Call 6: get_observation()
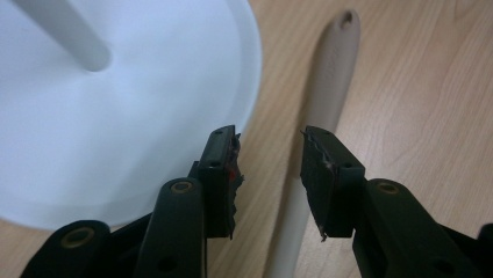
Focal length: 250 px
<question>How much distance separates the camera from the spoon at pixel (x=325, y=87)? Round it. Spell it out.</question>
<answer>Fifteen centimetres.</answer>
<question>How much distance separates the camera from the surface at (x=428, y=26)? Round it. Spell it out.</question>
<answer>Eighteen centimetres.</answer>
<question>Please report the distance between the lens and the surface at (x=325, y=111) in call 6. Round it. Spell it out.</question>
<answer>Fifteen centimetres.</answer>
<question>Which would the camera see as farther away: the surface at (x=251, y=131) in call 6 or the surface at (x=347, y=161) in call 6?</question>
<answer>The surface at (x=251, y=131) in call 6.</answer>
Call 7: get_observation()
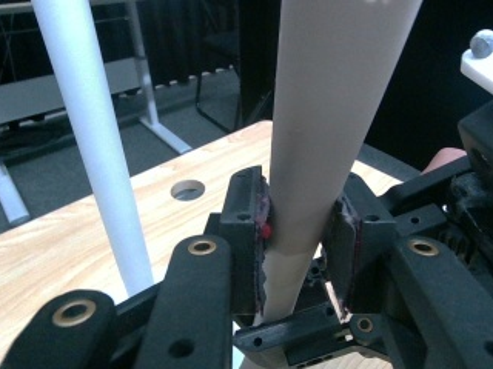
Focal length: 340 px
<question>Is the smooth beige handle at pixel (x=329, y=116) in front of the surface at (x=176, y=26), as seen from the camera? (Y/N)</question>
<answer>Y.</answer>
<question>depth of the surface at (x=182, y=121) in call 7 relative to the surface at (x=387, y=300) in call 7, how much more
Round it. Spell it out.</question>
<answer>One hundred ninety-five centimetres.</answer>
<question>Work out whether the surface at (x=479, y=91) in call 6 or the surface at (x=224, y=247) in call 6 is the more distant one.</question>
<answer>The surface at (x=479, y=91) in call 6.</answer>
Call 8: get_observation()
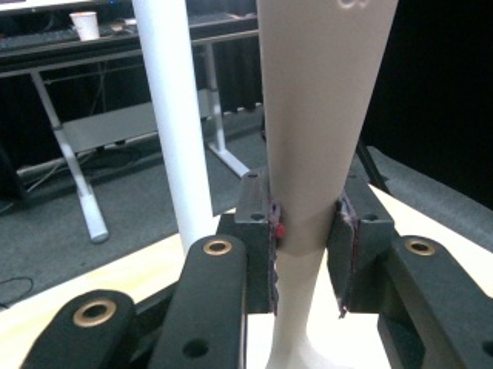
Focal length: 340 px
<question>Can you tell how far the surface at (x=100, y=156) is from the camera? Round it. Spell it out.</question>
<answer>Two hundred nine centimetres.</answer>
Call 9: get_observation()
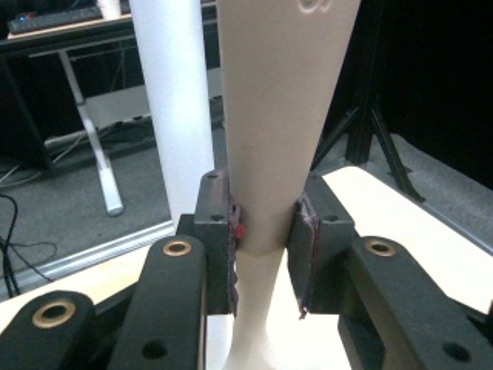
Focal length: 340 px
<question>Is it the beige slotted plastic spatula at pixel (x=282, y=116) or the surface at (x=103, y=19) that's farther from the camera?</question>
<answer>The surface at (x=103, y=19).</answer>
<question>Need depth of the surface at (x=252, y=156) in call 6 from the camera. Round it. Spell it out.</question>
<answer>Sixteen centimetres.</answer>
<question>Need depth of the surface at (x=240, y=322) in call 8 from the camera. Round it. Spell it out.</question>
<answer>Five centimetres.</answer>
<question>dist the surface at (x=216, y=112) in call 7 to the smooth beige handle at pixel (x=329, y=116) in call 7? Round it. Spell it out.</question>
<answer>Two hundred twelve centimetres.</answer>
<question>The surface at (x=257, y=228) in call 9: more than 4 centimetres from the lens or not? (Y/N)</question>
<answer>Y.</answer>
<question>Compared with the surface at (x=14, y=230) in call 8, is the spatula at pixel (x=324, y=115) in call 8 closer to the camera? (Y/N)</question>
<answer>Y.</answer>
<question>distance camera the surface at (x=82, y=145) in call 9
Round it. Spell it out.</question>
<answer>One hundred ninety-eight centimetres.</answer>
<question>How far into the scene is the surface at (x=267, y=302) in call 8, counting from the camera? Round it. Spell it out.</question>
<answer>Eight centimetres.</answer>
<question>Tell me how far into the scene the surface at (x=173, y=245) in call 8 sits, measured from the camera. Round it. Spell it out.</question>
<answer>Fifty-three centimetres.</answer>
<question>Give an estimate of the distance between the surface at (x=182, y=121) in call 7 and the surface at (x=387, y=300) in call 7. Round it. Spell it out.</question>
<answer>Two hundred four centimetres.</answer>
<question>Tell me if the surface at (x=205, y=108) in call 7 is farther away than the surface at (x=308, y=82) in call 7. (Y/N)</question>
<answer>Y.</answer>
